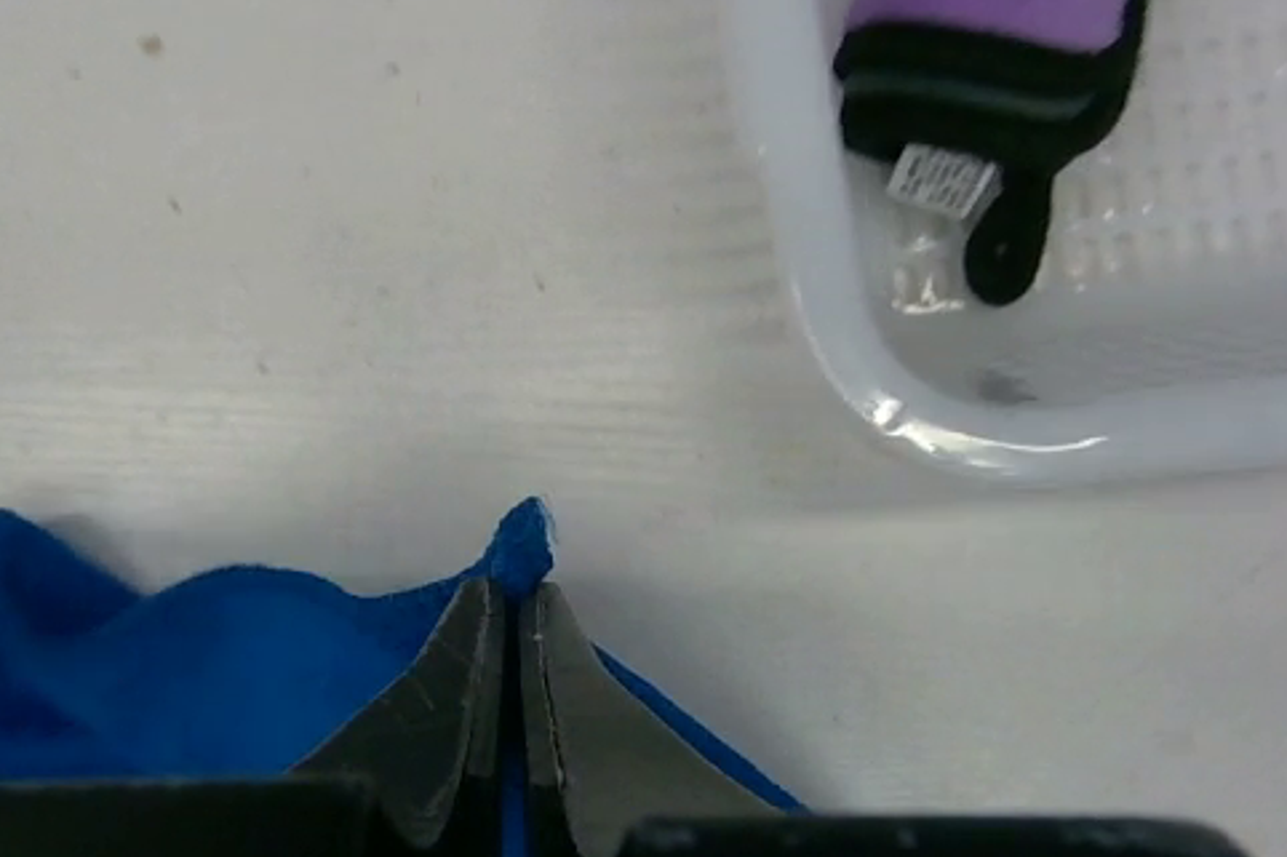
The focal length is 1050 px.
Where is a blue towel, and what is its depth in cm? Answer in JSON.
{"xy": [1, 658], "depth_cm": 29.0}
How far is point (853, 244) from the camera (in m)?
0.183
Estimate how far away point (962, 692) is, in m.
0.279
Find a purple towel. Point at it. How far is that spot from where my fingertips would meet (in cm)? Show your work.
Where the fingertips would meet: pixel (513, 607), depth ~ 14.9 cm
Purple towel: pixel (991, 44), depth ~ 22.5 cm
Ahead = object depth - fingertip depth = 22.5 - 14.9 = 7.6 cm
Right of the fingertips ~ 10.3 cm
Down from the fingertips ~ -11.3 cm
Total distance = sqrt(ahead**2 + right**2 + down**2) = sqrt(7.6**2 + 10.3**2 + (-11.3)**2) = 17.1 cm
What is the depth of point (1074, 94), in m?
0.230
